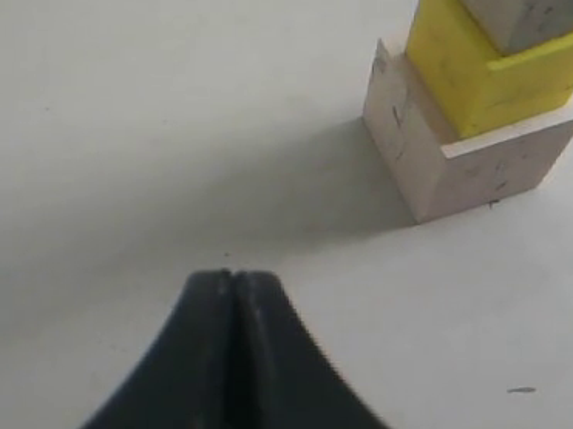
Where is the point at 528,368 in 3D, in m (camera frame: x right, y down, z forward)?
(0.123, 0.077, 0.414)

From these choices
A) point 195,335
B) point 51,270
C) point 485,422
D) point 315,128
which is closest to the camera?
point 195,335

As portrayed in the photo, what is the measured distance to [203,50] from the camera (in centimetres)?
50.0

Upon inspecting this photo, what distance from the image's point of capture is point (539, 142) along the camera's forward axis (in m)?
0.40

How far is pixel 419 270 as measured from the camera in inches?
17.14

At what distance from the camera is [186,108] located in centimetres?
47.9

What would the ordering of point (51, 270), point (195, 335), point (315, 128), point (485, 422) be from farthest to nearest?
point (315, 128), point (51, 270), point (485, 422), point (195, 335)

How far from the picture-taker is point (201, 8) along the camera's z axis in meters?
0.52

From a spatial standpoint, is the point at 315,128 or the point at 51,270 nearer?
the point at 51,270

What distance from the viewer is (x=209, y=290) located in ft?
0.35

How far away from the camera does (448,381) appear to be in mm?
409

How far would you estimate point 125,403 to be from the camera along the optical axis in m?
0.08

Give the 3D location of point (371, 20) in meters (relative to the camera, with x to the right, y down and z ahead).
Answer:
(0.059, -0.133, 0.516)

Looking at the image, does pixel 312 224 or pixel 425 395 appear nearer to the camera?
pixel 425 395

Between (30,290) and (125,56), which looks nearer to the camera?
(30,290)

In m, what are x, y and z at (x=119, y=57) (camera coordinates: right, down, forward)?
(-0.111, -0.104, 0.495)

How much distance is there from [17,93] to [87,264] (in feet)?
0.44

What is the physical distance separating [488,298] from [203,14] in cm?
26.1

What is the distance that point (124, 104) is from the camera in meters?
0.48

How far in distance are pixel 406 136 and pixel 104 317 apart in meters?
0.19

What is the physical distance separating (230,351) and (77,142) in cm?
39.0

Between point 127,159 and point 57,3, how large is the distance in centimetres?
14.2

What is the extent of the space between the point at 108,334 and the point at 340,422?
1.150 feet
